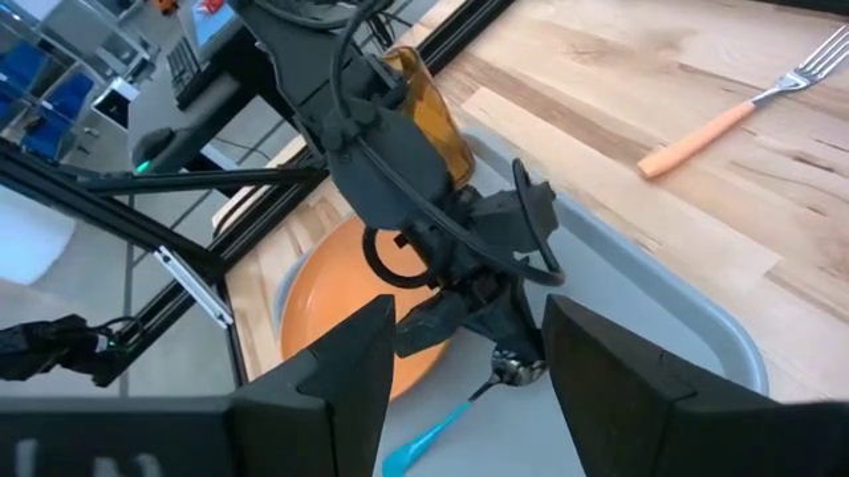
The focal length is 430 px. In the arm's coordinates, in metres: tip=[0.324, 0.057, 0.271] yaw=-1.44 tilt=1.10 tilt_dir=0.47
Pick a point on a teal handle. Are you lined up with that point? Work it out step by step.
Teal handle: pixel (411, 451)
Spot straight below the gripper: (665, 465)
Offset right in the image ≈ -0.207 m
Offset up in the image ≈ 0.027 m
Image right, in the arm's axes = (cos(yaw), sin(yaw)) = (cos(-1.44), sin(-1.44)) = (0.130, -0.991)
Image up, in the arm's axes = (-sin(yaw), cos(yaw)) = (0.991, 0.130)
Move = offset right × image right + offset up × image up = -0.207 × (0.130, -0.991) + 0.027 × (0.991, 0.130) = (0.000, 0.209) m
Goal = tip + move = (0.324, 0.057) + (0.000, 0.209) = (0.324, 0.266) m
Length of the move = √(0.000² + 0.209²) = 0.209 m
Lined up (within 0.02 m)? 0.209 ≥ 0.02, so no
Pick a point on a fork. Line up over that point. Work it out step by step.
Fork: pixel (661, 160)
Spot straight below the gripper: (665, 465)
Offset right in the image ≈ 0.075 m
Offset up in the image ≈ 0.255 m
Image right, in the arm's axes = (cos(yaw), sin(yaw)) = (cos(-1.44), sin(-1.44)) = (0.130, -0.991)
Image up, in the arm's axes = (-sin(yaw), cos(yaw)) = (0.991, 0.130)
Move = offset right × image right + offset up × image up = 0.075 × (0.130, -0.991) + 0.255 × (0.991, 0.130) = (0.262, -0.041) m
Goal = tip + move = (0.324, 0.057) + (0.262, -0.041) = (0.586, 0.016) m
Length of the move = √(0.262² + (-0.041)²) = 0.265 m
Already lined up (within 0.02 m)? 0.265 ≥ 0.02, so no
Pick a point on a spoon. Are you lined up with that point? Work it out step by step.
Spoon: pixel (518, 372)
Spot straight below the gripper: (665, 465)
Offset right in the image ≈ -0.083 m
Offset up in the image ≈ 0.069 m
Image right, in the arm's axes = (cos(yaw), sin(yaw)) = (cos(-1.44), sin(-1.44)) = (0.130, -0.991)
Image up, in the arm's axes = (-sin(yaw), cos(yaw)) = (0.991, 0.130)
Move = offset right × image right + offset up × image up = -0.083 × (0.130, -0.991) + 0.069 × (0.991, 0.130) = (0.058, 0.091) m
Goal = tip + move = (0.324, 0.057) + (0.058, 0.091) = (0.382, 0.148) m
Length of the move = √(0.058² + 0.091²) = 0.108 m
Lined up (within 0.02 m)? 0.108 ≥ 0.02, so no
